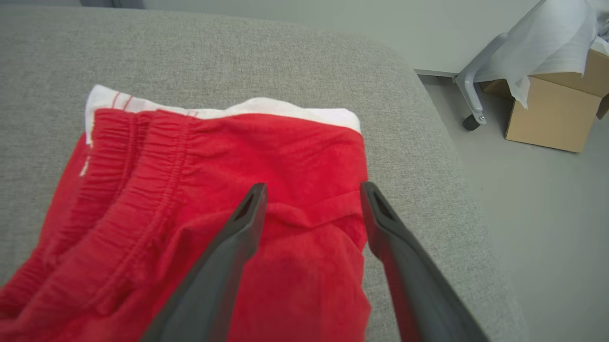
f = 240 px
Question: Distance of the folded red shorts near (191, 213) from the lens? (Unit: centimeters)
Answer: That's 11.3 centimeters.

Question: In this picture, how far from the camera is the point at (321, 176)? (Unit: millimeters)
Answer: 136 millimeters or so.

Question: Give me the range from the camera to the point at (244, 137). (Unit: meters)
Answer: 0.129 meters or so.

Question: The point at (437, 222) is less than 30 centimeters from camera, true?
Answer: Yes.

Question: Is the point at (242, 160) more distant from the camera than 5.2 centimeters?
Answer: Yes.

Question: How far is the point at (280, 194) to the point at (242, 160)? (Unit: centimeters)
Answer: roughly 2.8 centimeters

